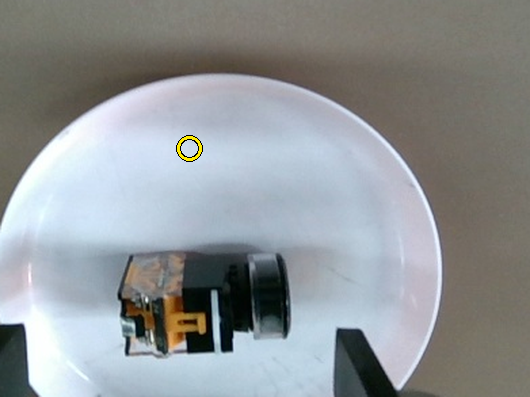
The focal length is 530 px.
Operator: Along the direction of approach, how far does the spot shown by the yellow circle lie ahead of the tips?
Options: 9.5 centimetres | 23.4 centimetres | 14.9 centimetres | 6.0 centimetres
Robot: 6.0 centimetres
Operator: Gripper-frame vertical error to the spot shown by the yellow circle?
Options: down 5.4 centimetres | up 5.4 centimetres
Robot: up 5.4 centimetres
